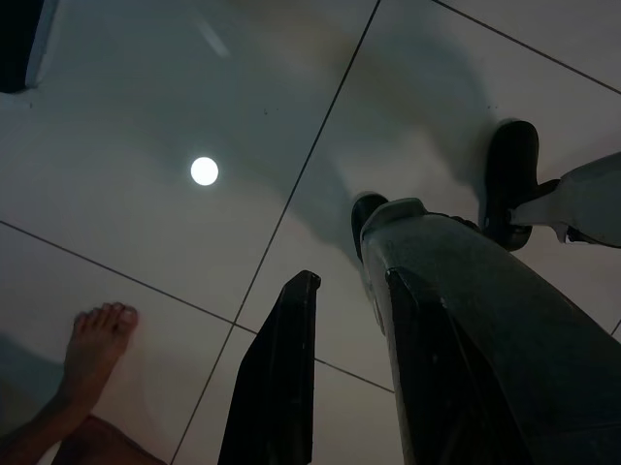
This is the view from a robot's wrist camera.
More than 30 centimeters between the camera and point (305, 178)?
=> Yes
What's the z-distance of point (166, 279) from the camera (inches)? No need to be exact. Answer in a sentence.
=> The camera sees point (166, 279) at a depth of 25 inches.
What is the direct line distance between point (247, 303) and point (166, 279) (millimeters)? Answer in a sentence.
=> The 3D distance between point (247, 303) and point (166, 279) comes to 135 millimeters.
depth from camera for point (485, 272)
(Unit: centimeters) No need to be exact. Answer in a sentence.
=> Point (485, 272) sits 14 centimeters from the camera.
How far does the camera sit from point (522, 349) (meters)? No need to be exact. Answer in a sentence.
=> Point (522, 349) sits 0.10 meters from the camera.
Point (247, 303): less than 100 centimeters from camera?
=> Yes
